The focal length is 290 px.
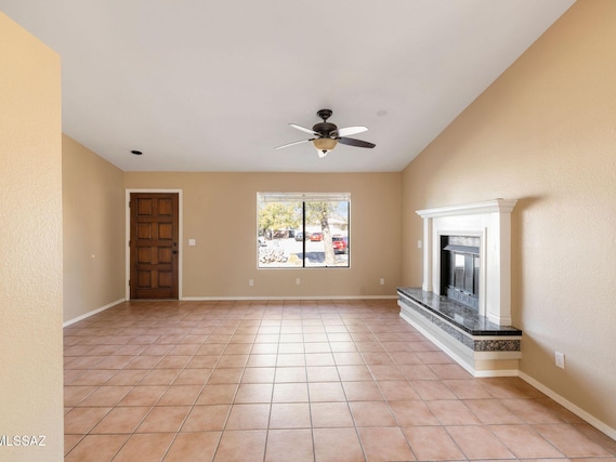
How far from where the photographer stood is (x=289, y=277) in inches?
218

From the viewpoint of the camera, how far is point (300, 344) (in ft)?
11.1

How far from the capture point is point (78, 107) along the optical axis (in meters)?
3.27

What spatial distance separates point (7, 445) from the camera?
919 millimetres

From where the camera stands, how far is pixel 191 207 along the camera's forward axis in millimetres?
5414

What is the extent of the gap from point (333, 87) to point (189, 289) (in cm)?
435

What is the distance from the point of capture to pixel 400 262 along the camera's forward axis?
564cm

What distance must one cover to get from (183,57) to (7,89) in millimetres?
1978

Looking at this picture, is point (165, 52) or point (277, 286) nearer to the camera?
point (165, 52)

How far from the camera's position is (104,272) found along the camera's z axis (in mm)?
4816

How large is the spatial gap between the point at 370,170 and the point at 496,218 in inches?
115

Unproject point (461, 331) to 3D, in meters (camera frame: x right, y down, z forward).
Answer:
(1.48, 0.97, 2.87)

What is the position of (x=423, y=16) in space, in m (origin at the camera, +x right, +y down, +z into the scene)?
(0.87, -1.62, 2.24)

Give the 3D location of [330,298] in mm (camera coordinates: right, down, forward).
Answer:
(423, 1278, 5555)

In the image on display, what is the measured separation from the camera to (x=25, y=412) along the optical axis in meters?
0.99

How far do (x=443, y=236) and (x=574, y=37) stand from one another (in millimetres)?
2368

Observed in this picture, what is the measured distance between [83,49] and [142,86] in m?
0.55

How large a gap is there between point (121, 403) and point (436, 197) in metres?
4.31

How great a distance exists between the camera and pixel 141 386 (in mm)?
2452

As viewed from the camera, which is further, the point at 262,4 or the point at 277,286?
the point at 277,286

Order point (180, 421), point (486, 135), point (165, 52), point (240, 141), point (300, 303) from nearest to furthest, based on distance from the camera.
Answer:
point (180, 421) → point (165, 52) → point (486, 135) → point (240, 141) → point (300, 303)

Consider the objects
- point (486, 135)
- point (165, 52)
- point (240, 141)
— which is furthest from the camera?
point (240, 141)
